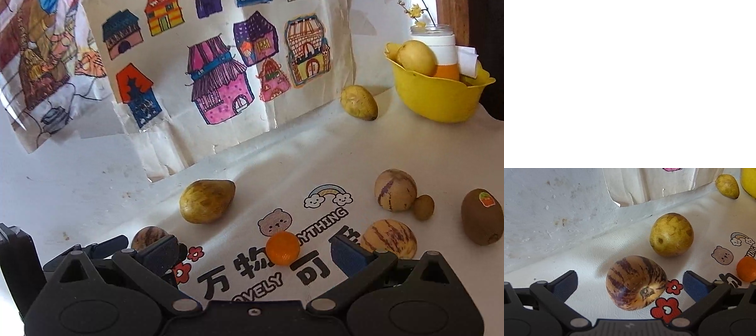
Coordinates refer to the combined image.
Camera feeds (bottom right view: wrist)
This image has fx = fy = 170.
What width must the gripper clear to close on the purple-striped melon seen at <635, 282>, in cm? -> 4.9 cm
How much distance separates the camera from the purple-striped melon seen at <635, 282>, in cm? -> 13.2 cm
